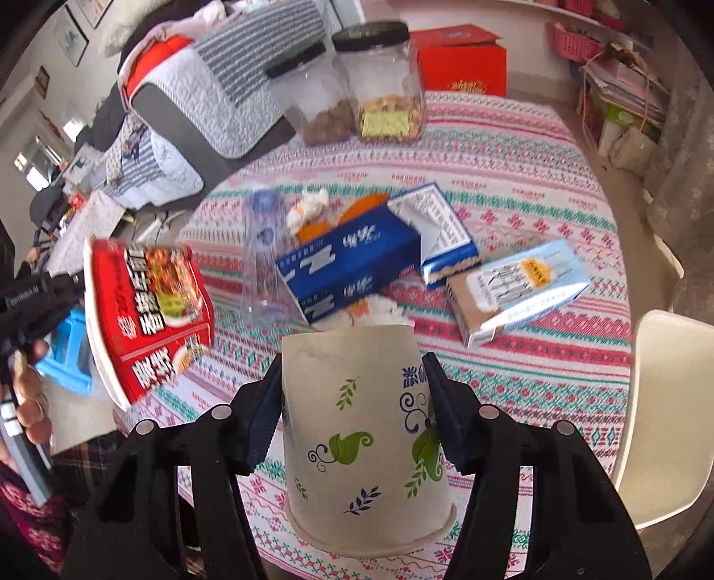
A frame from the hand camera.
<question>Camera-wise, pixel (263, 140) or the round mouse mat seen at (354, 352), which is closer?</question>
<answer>round mouse mat not visible</answer>
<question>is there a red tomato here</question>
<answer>no</answer>
